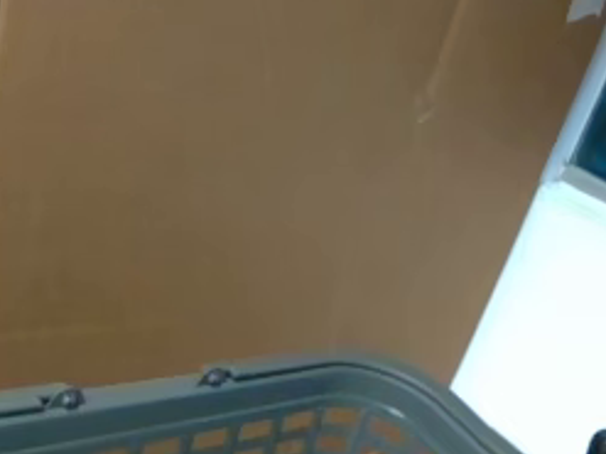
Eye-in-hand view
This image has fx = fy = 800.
Input: How much distance separates the camera from point (342, 229)?
a) 27.3 inches b) 57.7 inches
Output: a
Input: Find the distance between point (521, 290) and the camera.
a) 77.2 inches b) 35.2 inches
Output: b
Input: If I drew a straight line from point (175, 165) to point (521, 290), how long would it be?
a) 9.2 inches b) 19.1 inches c) 4.4 inches d) 39.6 inches
Output: b
Input: does point (28, 15) sit further than 30 inches away from the lens
a) No b) Yes
Output: a
Input: What is the Euclidean distance between point (320, 241) and point (28, 15)?
a) 22.5 inches b) 68.3 inches c) 12.9 inches d) 39.2 inches
Output: c
Input: Compute the depth of point (175, 165) in camera coordinates.
a) 15.5 inches b) 21.8 inches
Output: b
Input: What distance separates point (536, 219) from the camera?
a) 34.6 inches b) 23.6 inches c) 50.7 inches
Output: a
Input: what depth is point (320, 241) at
a) 56.2 inches b) 27.0 inches
Output: b
